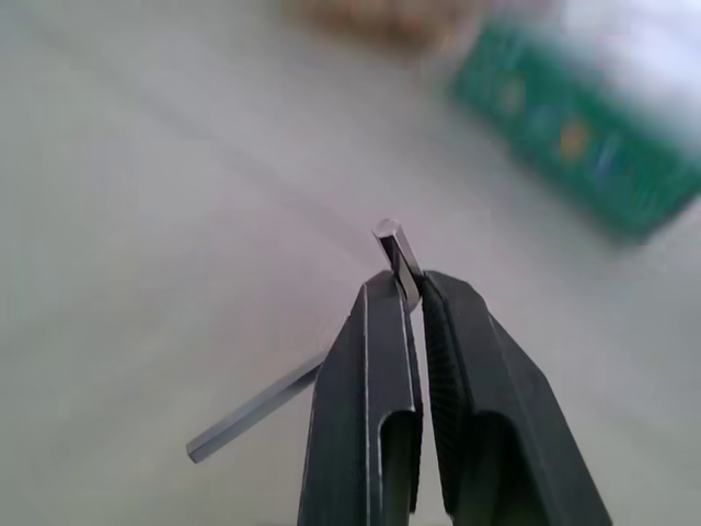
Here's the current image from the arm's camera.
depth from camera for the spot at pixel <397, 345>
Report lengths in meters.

about 0.069 meters

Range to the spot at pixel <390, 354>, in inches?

about 2.6 inches

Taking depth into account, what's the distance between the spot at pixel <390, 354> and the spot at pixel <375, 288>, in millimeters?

about 22 millimeters

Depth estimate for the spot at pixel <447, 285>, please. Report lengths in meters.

about 0.085 meters

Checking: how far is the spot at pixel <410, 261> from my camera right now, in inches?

about 3.7 inches

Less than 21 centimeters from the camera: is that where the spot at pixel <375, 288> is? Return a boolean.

true

